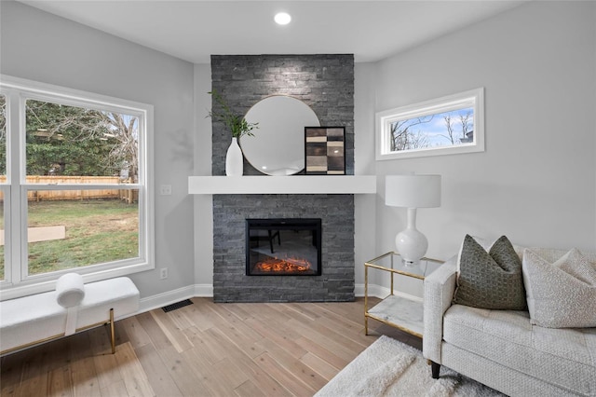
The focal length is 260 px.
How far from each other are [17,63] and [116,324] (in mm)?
2237

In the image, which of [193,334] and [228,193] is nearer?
[193,334]

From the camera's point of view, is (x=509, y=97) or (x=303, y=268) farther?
(x=303, y=268)

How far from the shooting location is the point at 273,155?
9.05 ft

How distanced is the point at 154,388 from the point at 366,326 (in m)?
1.55

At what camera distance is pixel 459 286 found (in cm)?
166

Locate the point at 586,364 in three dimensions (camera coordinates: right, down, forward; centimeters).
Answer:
(132, 76, 117)

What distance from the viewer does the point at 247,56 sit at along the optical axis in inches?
108

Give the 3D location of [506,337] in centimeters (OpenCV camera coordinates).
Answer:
(110, 74, 136)

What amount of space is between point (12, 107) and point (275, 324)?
2.69 metres

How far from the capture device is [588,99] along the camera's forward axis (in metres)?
1.75

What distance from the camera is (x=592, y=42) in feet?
5.70

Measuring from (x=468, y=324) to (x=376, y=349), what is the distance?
72cm

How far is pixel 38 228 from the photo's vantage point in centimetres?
209

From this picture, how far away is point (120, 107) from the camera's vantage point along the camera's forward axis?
243cm

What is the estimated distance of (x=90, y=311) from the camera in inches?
73.1

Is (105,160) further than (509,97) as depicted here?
Yes

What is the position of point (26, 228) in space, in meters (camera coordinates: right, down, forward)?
(-2.13, 0.24, 2.01)

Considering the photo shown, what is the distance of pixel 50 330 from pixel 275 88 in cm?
269

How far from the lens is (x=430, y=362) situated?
171 centimetres

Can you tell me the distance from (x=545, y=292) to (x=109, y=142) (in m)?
3.48
